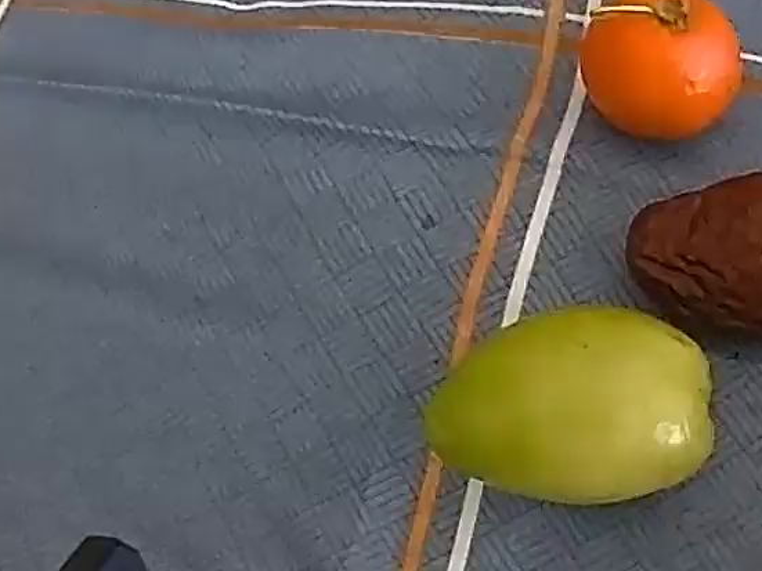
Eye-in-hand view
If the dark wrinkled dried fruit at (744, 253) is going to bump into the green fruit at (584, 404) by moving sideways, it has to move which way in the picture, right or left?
left
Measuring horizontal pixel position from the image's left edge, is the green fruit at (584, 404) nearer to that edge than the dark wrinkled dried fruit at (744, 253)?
yes
